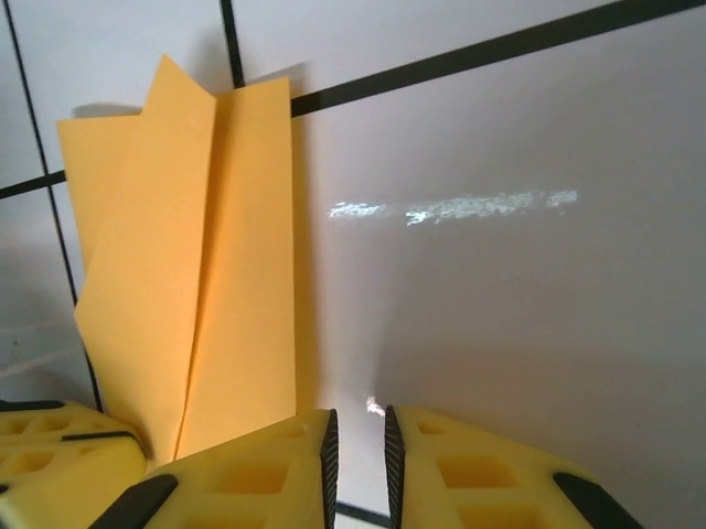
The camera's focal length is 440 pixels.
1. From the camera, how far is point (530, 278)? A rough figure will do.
8 centimeters
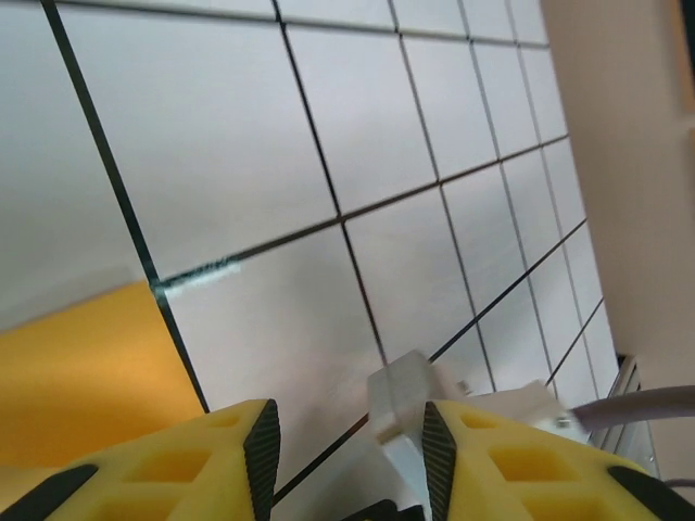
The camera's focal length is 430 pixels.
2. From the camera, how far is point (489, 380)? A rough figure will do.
31 centimeters
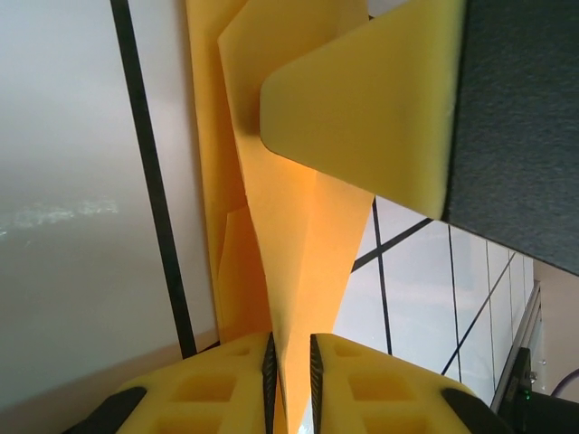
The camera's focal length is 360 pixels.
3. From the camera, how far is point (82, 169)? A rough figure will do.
7 centimeters
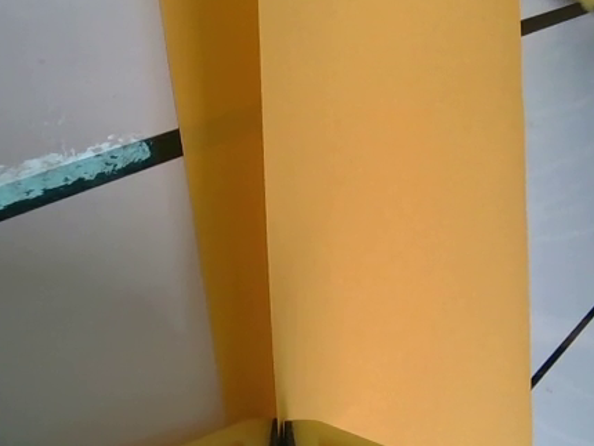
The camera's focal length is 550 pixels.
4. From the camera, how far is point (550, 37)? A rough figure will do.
16 centimeters
